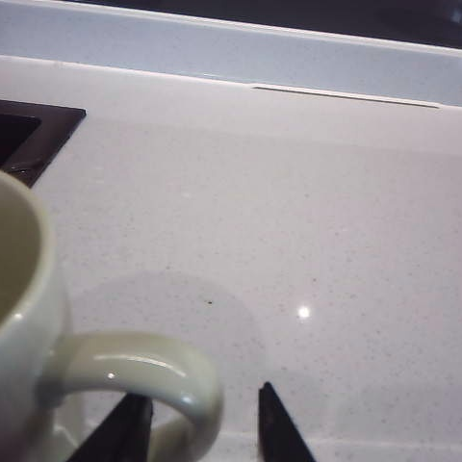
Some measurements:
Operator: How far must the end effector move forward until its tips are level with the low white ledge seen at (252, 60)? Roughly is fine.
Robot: The low white ledge seen at (252, 60): 0.39 metres.
